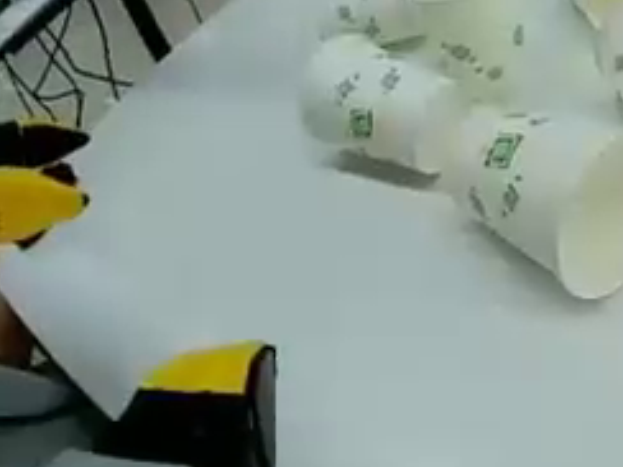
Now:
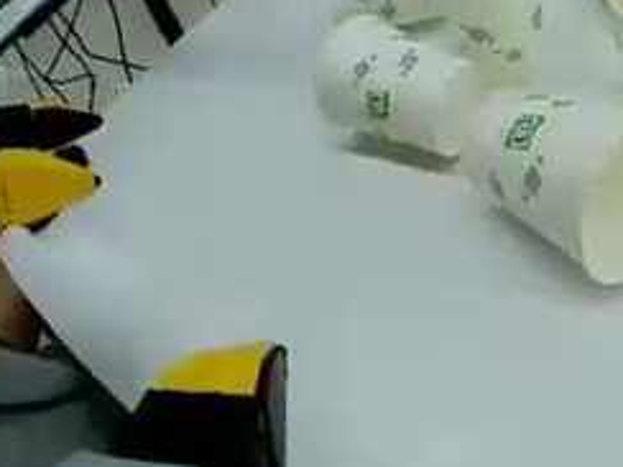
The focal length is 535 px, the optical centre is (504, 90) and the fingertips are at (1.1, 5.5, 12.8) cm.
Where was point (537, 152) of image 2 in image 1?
[515, 171]
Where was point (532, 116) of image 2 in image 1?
[511, 135]
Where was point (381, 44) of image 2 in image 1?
[364, 63]
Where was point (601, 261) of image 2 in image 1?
[579, 277]
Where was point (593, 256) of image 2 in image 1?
[571, 272]
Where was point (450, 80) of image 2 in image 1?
[431, 98]
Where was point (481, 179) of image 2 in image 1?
[461, 196]
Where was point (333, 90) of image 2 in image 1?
[317, 108]
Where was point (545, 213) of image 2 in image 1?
[523, 229]
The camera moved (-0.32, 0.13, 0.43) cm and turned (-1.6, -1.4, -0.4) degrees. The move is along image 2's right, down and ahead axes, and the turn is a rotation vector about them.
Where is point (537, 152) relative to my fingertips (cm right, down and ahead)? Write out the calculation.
Match in image 1: (515, 171)
Lens distortion: small
With the camera's turn undone = (515, 171) rotated by (1.6, 1.4, 0.4) degrees = (528, 156)
Disparity in x = 528 − 537 = -9 px, too small to triangulate
Estimated depth ≈ 21.8 cm
Right of the camera = (x − centre x) × depth ÷ focal length = (537 − 504) × 21.8 ÷ 535 = 1.3 cm
Down from the camera = (y − centre y) × depth ÷ focal length = (152 − 90) × 21.8 ÷ 535 = 2.5 cm
From the fingertips = (right, down, depth) − fingertips = (1.3, 2.5, 21.8) − (1.1, 5.5, 12.8) = (0.2, -3.0, 9.0) cm
Between the fingers? no
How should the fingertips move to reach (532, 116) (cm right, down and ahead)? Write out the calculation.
Match in image 1: (511, 135)
Lens distortion: small
With the camera's turn undone = (511, 135) rotated by (1.6, 1.4, 0.4) degrees = (524, 120)
Disparity in x = 524 − 532 = -8 px, too small to triangulate
Estimated depth ≈ 23.0 cm
Right of the camera = (x − centre x) × depth ÷ focal length = (532 − 504) × 23.0 ÷ 535 = 1.2 cm
Down from the camera = (y − centre y) × depth ÷ focal length = (116 − 90) × 23.0 ÷ 535 = 1.1 cm
From the fingertips = (right, down, depth) − fingertips = (1.2, 1.1, 23.0) − (1.1, 5.5, 12.8) = (0.1, -4.4, 10.2) cm
Between the fingers? no
